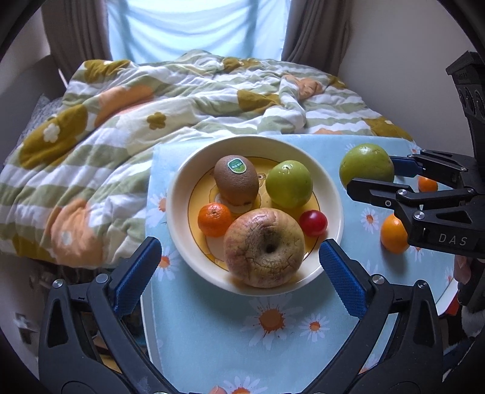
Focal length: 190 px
If the red cherry tomato at (312,222) were turned to face toward the kiwi, which way would it face in the image, right or left?

left

From the camera's view, which of the two is not the leftmost: the red cherry tomato at (312,222) or the kiwi?

the red cherry tomato

